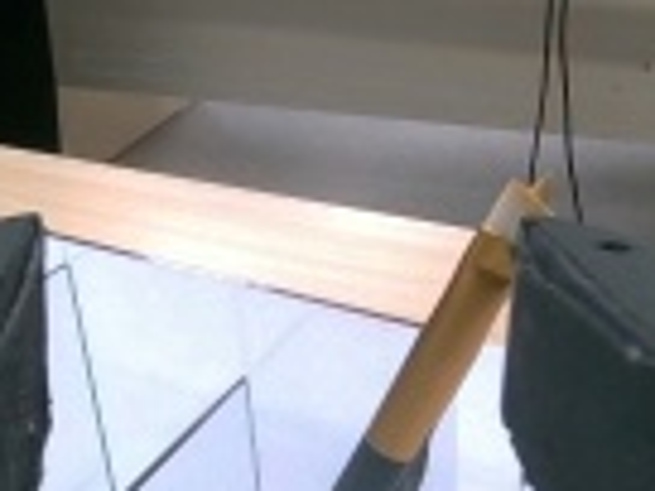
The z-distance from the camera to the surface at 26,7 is one hundred thirty-five centimetres.
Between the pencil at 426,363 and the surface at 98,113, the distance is one hundred eighty-three centimetres.
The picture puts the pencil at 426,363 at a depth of fifteen centimetres.
